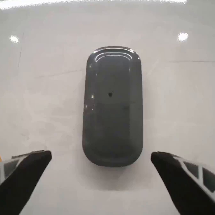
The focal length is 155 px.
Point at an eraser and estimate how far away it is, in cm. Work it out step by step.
Location: (112, 107)
Endpoints: (112, 46), (112, 166)
Apparent size = 166 − 46 = 120 px
True size ≈ 12.5 cm
Distance = focal length × true size / apparent size = 155 × 12.5 / 120 = 16.1 cm
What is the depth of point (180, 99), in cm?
17.2
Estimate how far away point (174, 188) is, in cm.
8.1
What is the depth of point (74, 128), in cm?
17.6
